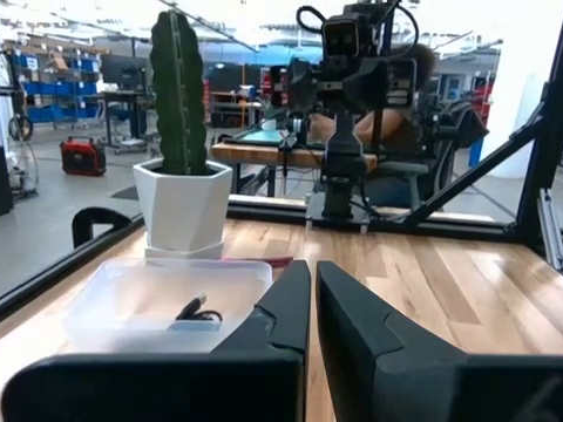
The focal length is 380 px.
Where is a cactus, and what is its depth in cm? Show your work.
Position in the image: (175, 54)
Edges: (156, 94), (202, 92)
Apparent span = √((202 - 156)² + (94 - 92)²) = 46 px
Actual span ≈ 6.6 cm
Distance = focal length · actual span / apparent span = 380 · 6.6 / 46 = 54.5 cm
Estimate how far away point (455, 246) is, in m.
0.702
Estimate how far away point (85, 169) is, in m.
4.368
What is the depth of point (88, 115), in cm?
531.3
